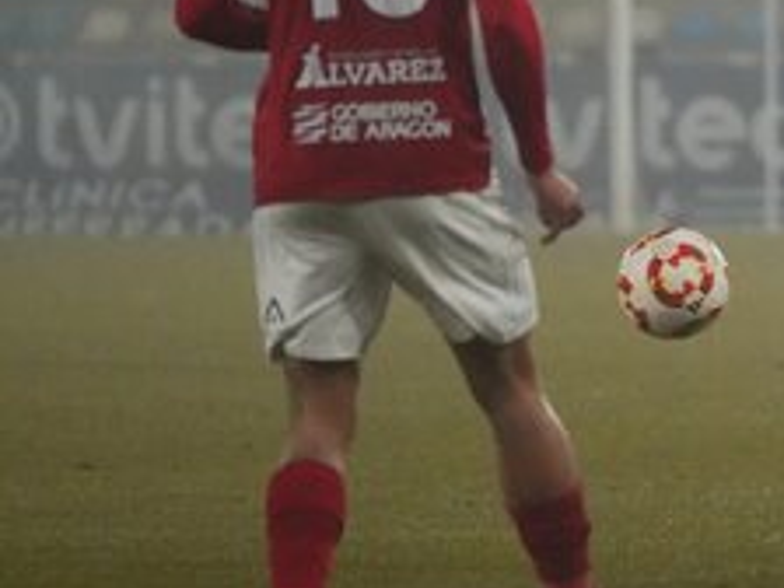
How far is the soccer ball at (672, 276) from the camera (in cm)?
1696.9
